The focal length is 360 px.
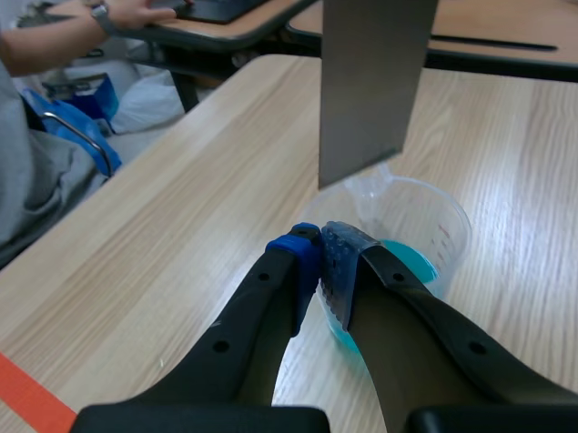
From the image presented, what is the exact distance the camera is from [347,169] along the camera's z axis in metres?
0.141

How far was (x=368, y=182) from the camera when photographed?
235mm

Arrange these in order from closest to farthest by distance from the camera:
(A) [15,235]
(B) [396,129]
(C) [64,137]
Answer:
(B) [396,129]
(A) [15,235]
(C) [64,137]

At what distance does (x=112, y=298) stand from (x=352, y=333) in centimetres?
24.8

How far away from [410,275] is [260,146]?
1.111ft

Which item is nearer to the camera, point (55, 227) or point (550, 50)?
point (55, 227)

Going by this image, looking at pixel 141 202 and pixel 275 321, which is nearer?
pixel 275 321

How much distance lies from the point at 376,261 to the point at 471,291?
0.639 feet

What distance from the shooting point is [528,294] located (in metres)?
0.247

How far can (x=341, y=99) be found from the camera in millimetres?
116

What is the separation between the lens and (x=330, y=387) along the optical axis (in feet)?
0.732

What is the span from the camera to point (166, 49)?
1071mm

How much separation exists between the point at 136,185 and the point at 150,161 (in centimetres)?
4.2

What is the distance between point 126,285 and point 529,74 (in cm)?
54.0

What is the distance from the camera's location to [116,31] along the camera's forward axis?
2.584 feet

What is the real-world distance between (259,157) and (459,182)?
8.06 inches

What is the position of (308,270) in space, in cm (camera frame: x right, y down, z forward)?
(0.6, 1.7, 11.4)

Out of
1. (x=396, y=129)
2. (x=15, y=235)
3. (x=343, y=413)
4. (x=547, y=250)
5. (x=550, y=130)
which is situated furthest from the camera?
(x=15, y=235)

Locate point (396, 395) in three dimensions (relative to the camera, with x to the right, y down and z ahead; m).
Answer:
(0.026, 0.044, 0.086)

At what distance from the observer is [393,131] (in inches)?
5.54

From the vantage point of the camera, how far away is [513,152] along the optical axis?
0.348 meters

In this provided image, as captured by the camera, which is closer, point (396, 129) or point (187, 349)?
point (396, 129)

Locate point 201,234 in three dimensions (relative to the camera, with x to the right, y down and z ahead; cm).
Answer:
(-8.0, 1.6, 33.0)
